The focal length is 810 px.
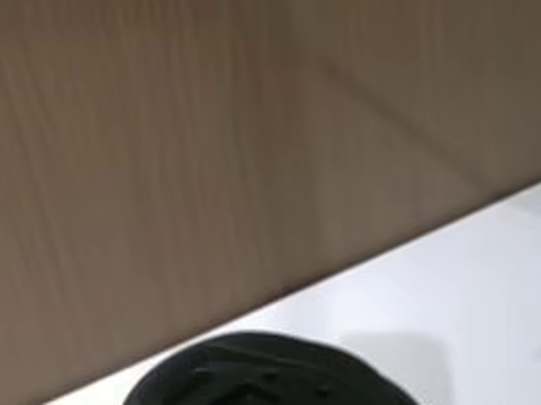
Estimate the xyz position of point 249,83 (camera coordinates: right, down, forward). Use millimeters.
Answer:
(-11, -58, 404)

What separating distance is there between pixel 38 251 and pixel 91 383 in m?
0.079

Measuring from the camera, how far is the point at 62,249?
36.7 centimetres

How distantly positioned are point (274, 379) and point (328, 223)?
242mm

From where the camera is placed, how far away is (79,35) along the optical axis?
34.8 centimetres

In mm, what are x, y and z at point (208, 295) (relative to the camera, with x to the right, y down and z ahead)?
(-33, 49, 421)

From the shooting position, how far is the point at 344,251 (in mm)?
475

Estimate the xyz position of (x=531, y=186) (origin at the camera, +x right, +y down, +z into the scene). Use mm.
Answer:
(171, -10, 554)

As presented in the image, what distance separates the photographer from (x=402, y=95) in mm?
462

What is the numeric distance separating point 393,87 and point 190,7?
5.31 inches

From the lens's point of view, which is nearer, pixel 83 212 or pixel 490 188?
pixel 83 212

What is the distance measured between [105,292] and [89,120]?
84 millimetres

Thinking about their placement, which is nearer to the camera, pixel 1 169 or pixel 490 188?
pixel 1 169

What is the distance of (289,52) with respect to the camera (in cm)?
41.0

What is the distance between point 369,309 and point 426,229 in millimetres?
92

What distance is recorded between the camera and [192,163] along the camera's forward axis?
39.5 cm

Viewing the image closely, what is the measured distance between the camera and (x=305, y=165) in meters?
0.441

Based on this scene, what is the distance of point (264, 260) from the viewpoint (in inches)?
17.41

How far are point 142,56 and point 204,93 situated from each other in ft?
0.124

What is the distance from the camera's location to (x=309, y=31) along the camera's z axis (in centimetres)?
41.3
